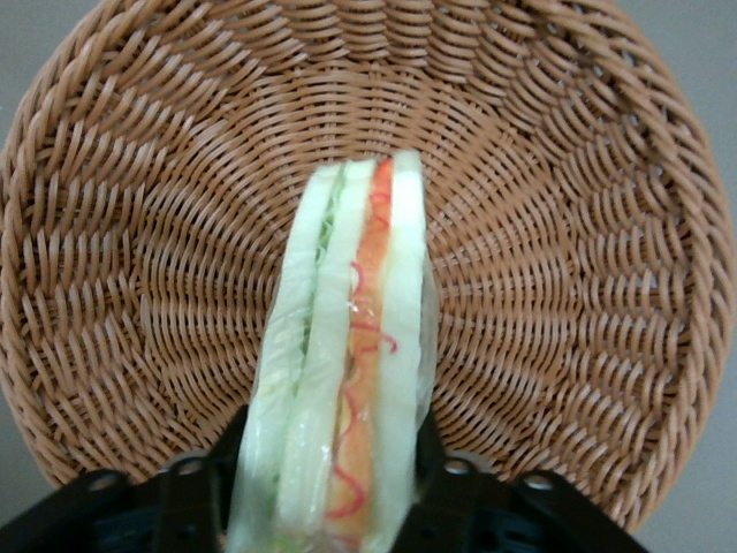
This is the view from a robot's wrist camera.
[request] Looking from the camera, how much further away is the spot at pixel (570, 283) than the spot at pixel (52, 110)? Tell me briefly.
[reply] That's about 4.1 cm.
[request] How far from the camera would you say the spot at pixel (608, 531) is? Tell me briefly.
[reply] The camera is 9.0 cm from the spot at pixel (608, 531).
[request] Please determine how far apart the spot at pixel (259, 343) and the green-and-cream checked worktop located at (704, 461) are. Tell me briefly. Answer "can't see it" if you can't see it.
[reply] can't see it
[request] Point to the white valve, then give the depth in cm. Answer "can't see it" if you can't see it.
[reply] can't see it
[request] Locate the basket and estimate the distance from the camera (cm). Answer "can't see it" if you can't see it.
[reply] (138, 255), 21.6 cm
[request] Looking at this photo, what's the depth of the sandwich? Tell me briefly. Answer "can't see it" if you can't see it.
[reply] Close to 12.8 cm.
